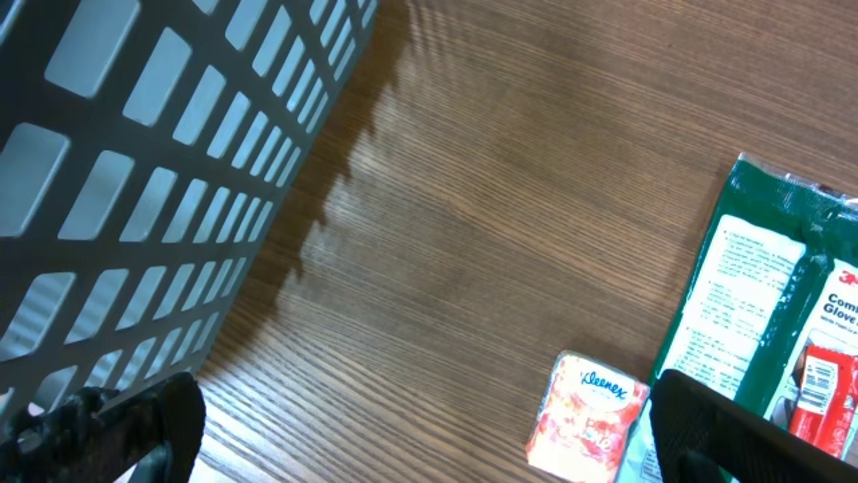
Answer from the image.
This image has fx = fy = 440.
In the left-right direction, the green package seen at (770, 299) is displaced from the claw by 218 mm to the right.
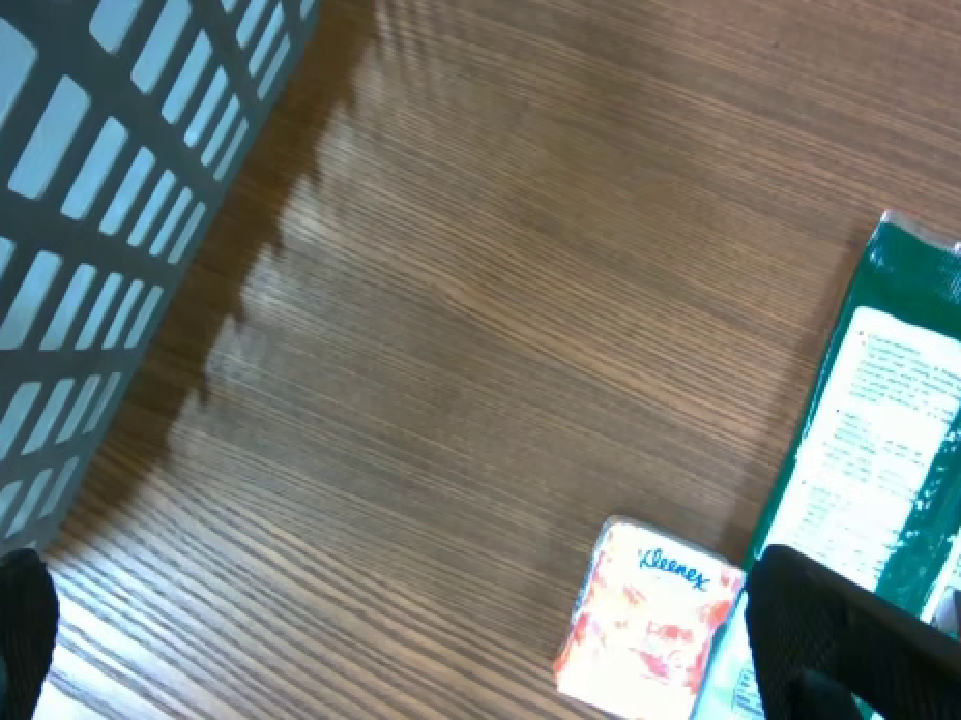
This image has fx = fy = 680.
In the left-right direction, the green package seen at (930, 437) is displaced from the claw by 218 mm to the right.
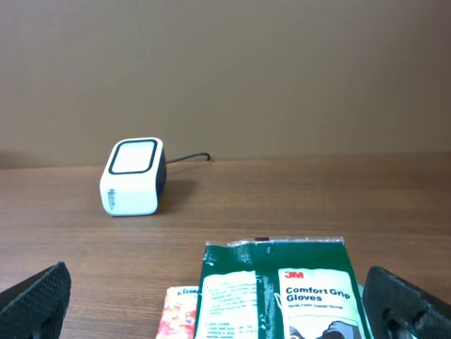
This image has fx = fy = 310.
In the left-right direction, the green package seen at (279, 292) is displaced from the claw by 51 mm to the right.
